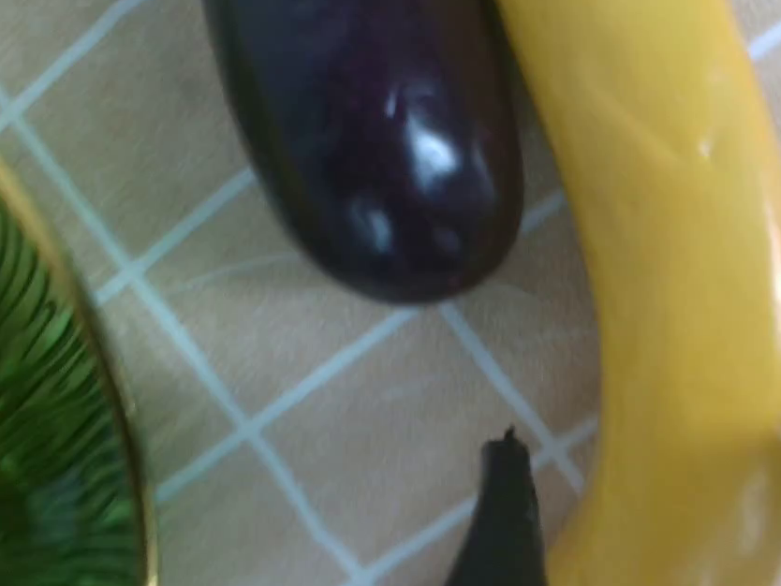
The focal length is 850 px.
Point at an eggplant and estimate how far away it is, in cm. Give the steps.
Position in the image: (373, 106)
Endpoints: (240, 134), (510, 97)
Span in pixels = sqrt((510 - 240)^2 + (134 - 97)^2) = 273 px
Physical span ≈ 4.5 cm
Distance from the camera = focal length * physical span / span in pixels = 850 * 4.5 / 273 = 14.0 cm
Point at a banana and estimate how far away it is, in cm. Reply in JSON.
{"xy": [691, 227], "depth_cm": 13.2}
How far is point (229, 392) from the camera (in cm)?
18.4
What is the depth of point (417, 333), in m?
0.17
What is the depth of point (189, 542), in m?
0.19
